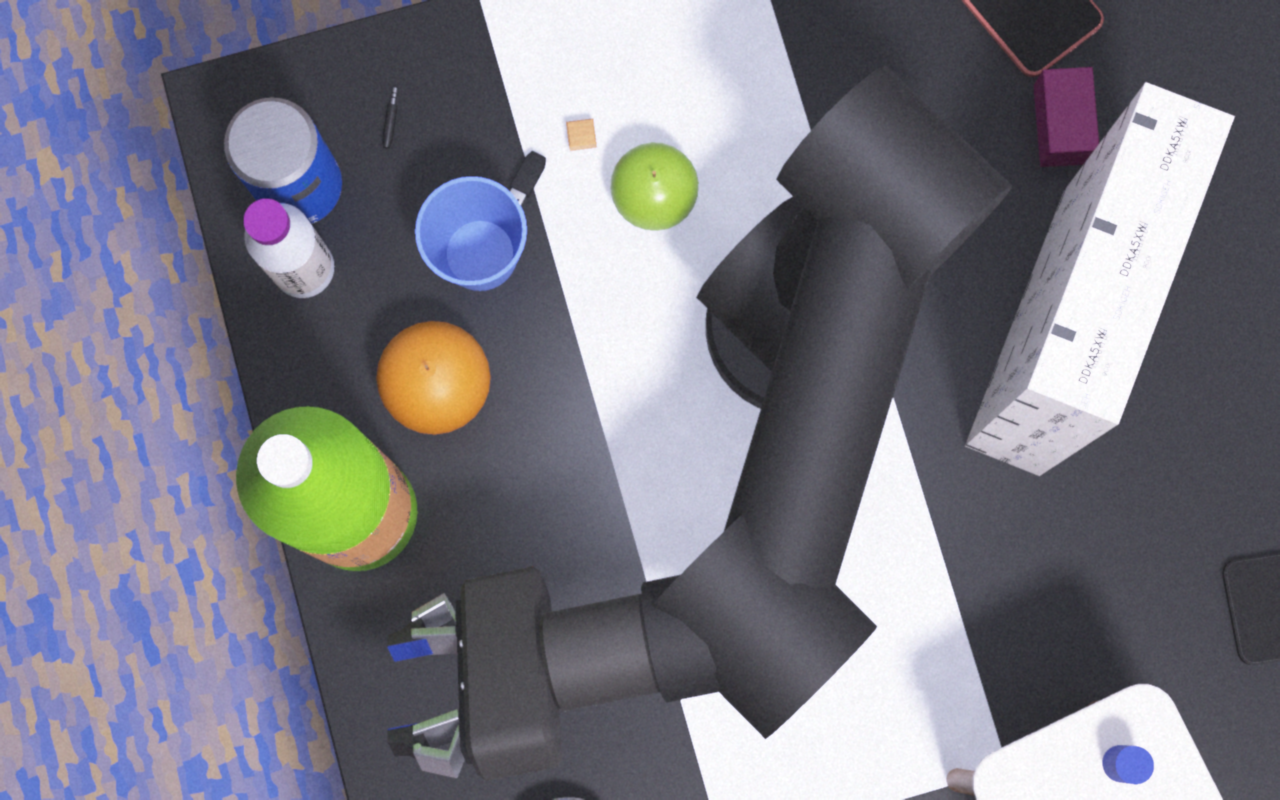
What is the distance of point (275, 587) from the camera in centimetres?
217.9

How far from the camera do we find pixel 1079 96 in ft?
5.08

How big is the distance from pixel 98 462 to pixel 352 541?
918 mm

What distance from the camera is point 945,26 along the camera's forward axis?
5.257 feet

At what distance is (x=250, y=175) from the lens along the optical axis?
1465 mm

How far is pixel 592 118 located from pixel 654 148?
7.1cm

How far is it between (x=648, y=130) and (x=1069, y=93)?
31.7 centimetres

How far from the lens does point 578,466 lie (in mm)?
1553

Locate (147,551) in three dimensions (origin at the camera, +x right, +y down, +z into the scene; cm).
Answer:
(-51.7, 15.9, 218.6)

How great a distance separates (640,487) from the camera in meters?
1.55

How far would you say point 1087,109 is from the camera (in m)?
1.55

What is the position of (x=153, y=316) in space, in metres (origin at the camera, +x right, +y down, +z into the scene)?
(-0.520, -0.089, 2.225)

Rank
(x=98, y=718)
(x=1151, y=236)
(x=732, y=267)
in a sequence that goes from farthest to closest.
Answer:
1. (x=98, y=718)
2. (x=732, y=267)
3. (x=1151, y=236)

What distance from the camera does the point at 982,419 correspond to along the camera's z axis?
1.50 m

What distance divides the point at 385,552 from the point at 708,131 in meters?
0.40

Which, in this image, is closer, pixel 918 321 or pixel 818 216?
pixel 818 216

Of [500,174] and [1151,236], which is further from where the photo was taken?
[500,174]

